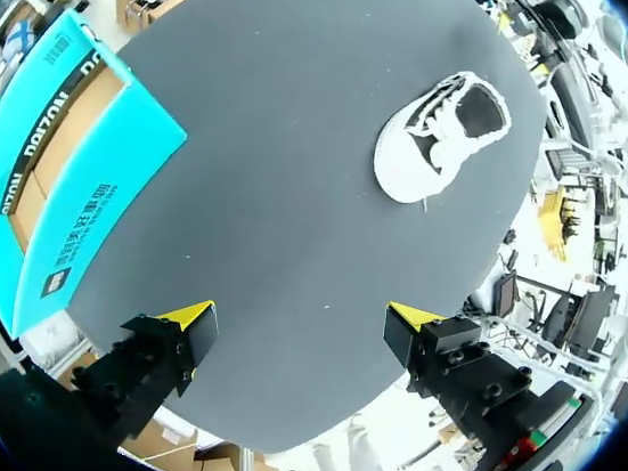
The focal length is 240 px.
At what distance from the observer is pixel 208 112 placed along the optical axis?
23.8cm

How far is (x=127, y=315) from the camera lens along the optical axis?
24.7cm

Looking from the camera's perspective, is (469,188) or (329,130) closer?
(329,130)

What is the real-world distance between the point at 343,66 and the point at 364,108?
6.7cm

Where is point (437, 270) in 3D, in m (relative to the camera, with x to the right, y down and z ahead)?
(0.186, 0.055, 0.328)

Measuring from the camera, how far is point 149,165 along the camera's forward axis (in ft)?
0.691

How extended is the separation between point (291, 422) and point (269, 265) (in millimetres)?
293

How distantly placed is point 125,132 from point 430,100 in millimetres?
329

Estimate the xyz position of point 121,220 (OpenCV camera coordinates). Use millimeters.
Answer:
(-241, -15, 231)

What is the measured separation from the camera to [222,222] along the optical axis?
260 millimetres

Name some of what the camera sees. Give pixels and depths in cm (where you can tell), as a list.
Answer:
- shoebox (49, 199)
- shoe (442, 136): 22.4 cm

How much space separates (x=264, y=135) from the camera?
0.256 m

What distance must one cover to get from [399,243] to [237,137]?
243mm

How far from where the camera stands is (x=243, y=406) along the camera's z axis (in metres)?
0.300

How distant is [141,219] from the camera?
23.8cm

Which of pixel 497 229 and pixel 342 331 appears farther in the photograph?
pixel 497 229

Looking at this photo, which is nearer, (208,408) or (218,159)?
(218,159)

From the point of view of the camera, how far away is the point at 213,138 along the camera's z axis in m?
0.244
